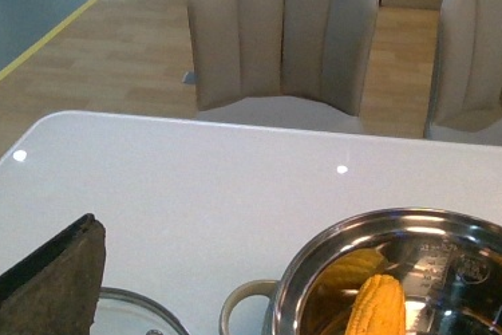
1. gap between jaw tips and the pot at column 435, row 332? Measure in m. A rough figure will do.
About 0.39 meters
